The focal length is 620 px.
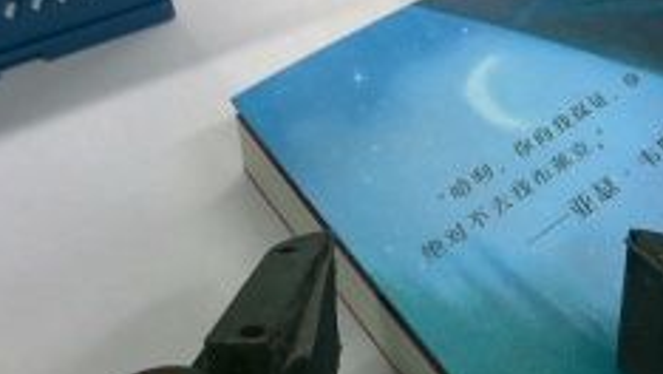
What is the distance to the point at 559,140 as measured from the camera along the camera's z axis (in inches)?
5.05

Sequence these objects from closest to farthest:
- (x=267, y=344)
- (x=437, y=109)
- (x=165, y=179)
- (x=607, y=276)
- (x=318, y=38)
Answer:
1. (x=267, y=344)
2. (x=607, y=276)
3. (x=437, y=109)
4. (x=165, y=179)
5. (x=318, y=38)

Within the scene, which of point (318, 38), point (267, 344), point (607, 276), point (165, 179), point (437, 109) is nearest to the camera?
point (267, 344)

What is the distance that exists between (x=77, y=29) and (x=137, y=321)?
8.9 cm

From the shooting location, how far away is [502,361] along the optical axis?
0.103 metres

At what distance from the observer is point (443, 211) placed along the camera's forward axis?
0.121 meters

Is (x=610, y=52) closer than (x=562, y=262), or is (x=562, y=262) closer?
(x=562, y=262)

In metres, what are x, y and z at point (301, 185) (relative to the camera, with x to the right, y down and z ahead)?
(-0.005, 0.000, 0.128)

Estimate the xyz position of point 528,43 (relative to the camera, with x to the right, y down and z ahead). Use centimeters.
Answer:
(4.7, -3.4, 14.5)

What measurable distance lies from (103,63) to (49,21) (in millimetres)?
16

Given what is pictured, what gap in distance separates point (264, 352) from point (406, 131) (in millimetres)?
75

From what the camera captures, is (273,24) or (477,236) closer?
(477,236)

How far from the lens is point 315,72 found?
0.469 feet

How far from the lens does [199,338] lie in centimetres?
13.4

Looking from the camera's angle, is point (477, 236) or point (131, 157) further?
point (131, 157)

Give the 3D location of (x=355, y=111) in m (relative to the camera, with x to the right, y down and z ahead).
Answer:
(0.006, -0.016, 0.136)

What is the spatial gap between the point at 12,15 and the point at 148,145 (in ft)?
0.154

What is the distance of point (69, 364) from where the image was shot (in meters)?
0.130

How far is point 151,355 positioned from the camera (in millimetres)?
131

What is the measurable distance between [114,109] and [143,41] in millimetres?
27

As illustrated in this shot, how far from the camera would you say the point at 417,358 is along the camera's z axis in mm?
111

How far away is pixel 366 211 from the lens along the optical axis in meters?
0.122

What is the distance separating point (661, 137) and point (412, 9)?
0.066m
